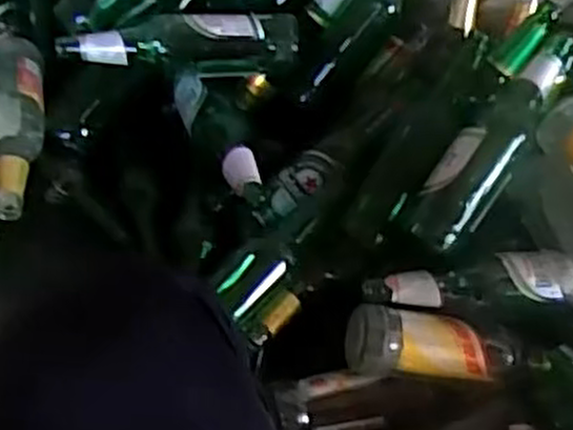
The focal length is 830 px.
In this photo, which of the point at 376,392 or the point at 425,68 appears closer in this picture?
the point at 376,392

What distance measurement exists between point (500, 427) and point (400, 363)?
132 millimetres

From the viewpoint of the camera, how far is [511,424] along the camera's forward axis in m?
0.816

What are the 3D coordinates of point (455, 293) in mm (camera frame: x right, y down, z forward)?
(170, 79, 826)

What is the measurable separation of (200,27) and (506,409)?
1.679ft

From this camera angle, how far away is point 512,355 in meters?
0.817

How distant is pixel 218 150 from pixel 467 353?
0.341 metres

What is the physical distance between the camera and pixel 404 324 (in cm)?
80.1

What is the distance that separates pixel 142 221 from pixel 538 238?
0.420m

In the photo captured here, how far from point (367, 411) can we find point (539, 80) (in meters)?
0.382

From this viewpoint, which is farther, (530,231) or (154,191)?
(154,191)

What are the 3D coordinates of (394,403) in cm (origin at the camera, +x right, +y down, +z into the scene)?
(11.1, 19.3, 84.5)

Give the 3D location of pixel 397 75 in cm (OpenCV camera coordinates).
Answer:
(13.3, -16.7, 98.7)

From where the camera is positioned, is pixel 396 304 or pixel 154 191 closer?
pixel 396 304

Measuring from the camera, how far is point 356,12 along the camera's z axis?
0.952m

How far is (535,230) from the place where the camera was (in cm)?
81.6

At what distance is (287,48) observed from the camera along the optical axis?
934 mm

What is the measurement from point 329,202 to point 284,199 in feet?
0.176

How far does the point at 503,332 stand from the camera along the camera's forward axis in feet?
2.695

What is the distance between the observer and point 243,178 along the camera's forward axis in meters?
0.847

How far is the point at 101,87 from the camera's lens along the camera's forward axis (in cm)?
101.0
